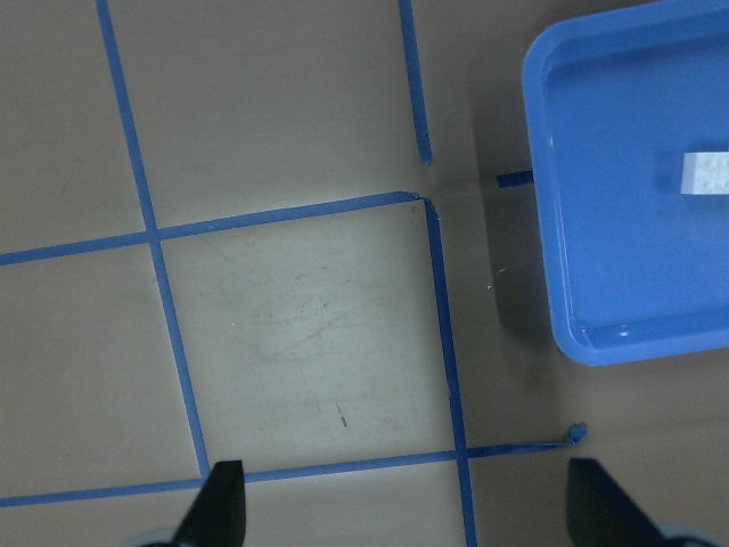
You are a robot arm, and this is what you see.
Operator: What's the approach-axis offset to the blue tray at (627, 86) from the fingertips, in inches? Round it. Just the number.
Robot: 11
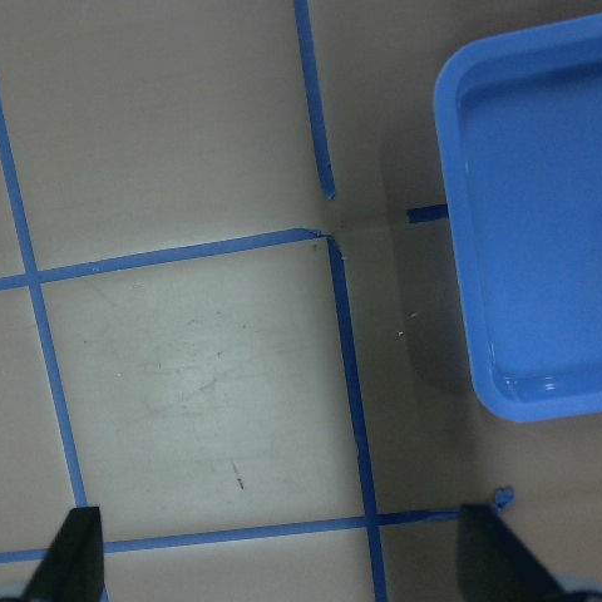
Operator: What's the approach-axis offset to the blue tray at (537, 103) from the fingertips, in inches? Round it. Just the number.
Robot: 11
